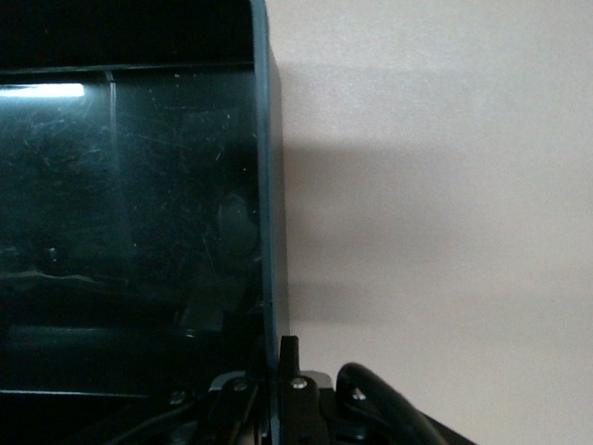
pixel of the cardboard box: No cardboard box in view.
